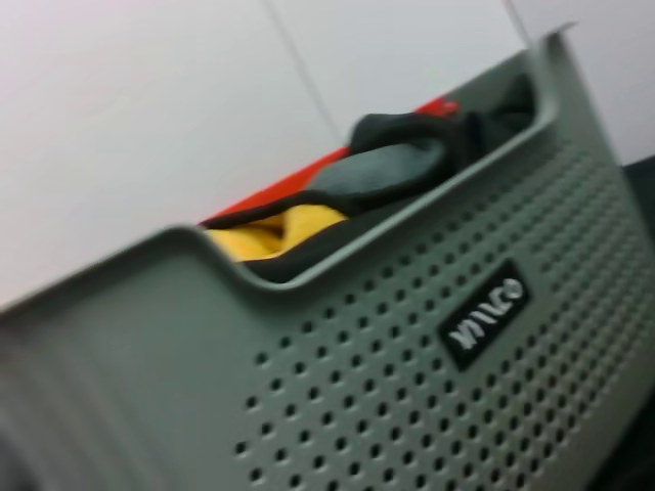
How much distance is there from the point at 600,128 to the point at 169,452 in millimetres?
275

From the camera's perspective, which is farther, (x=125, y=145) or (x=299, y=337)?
(x=125, y=145)

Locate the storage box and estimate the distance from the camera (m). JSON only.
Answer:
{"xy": [338, 390], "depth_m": 0.218}

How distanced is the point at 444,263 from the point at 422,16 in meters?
0.528

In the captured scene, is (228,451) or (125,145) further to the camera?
(125,145)

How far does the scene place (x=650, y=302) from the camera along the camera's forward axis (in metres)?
0.331

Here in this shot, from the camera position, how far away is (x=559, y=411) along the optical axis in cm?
27.1

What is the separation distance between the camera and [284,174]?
0.547 m

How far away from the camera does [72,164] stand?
1.448ft

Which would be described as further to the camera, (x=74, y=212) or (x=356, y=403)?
(x=74, y=212)

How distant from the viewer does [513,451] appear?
0.252m

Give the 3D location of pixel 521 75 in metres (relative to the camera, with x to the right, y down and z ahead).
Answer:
(0.116, -0.100, 0.362)

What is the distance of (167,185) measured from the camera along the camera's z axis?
0.480 m

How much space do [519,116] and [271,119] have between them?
0.908 ft

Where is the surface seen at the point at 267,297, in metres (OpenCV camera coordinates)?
(-0.018, 0.016, 0.209)

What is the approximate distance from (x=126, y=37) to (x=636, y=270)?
0.393 metres

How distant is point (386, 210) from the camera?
26.5 centimetres

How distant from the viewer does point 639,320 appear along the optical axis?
0.321 meters
